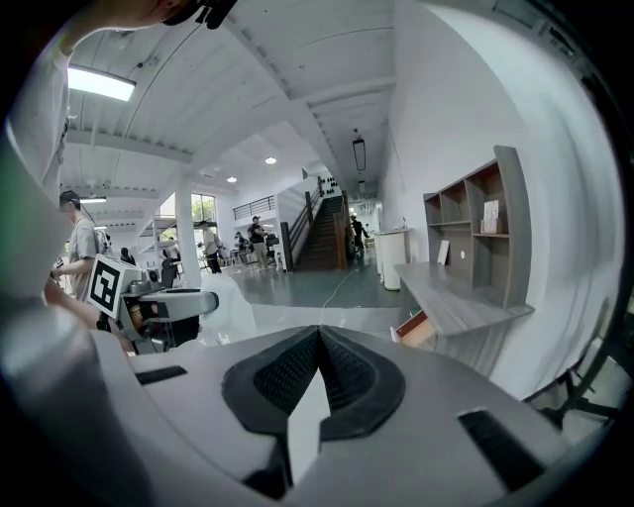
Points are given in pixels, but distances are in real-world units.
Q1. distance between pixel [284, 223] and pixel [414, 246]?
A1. 2.97 m

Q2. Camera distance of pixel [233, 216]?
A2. 6.43 m

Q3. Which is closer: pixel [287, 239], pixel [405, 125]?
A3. Pixel [405, 125]

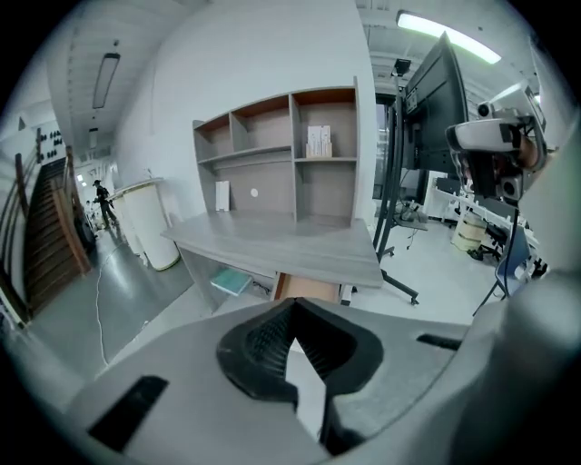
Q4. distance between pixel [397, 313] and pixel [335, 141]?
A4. 1.26 m

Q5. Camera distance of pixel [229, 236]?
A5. 0.53 m

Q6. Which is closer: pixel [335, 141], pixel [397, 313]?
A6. Pixel [335, 141]

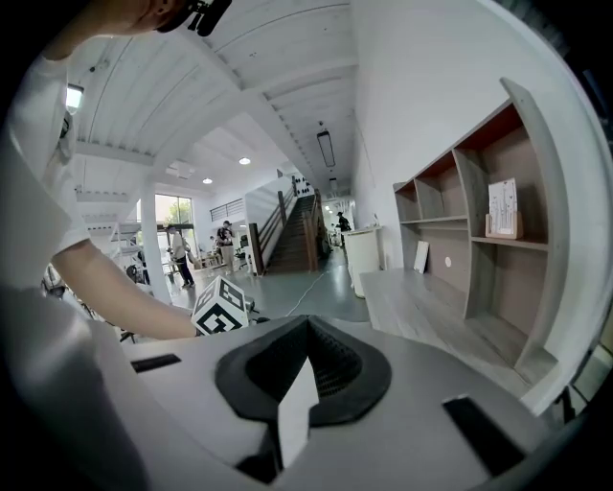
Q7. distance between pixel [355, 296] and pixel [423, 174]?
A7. 1.45 m

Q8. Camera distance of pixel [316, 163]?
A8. 3.45 m

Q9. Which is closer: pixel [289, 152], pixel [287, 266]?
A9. Pixel [289, 152]

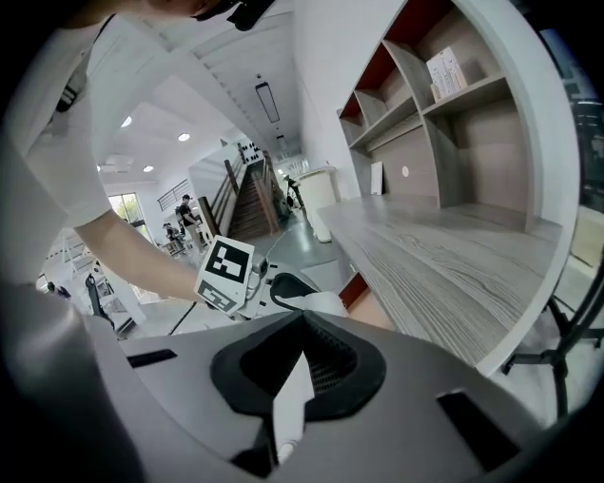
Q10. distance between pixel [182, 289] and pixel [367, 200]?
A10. 0.86 m

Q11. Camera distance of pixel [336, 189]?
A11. 1.72 m

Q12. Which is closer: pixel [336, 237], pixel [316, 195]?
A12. Pixel [336, 237]

